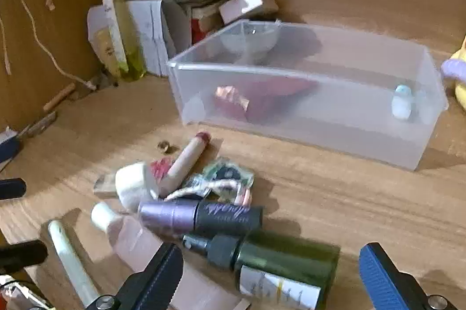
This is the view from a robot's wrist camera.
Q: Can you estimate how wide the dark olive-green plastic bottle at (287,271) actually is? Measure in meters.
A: about 0.037 m
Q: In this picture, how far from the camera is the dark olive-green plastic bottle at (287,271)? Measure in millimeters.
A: about 132 mm
